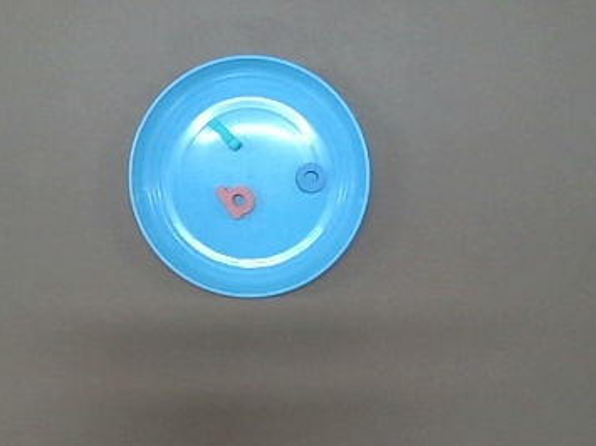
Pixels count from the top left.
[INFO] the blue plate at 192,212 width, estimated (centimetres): 19.7
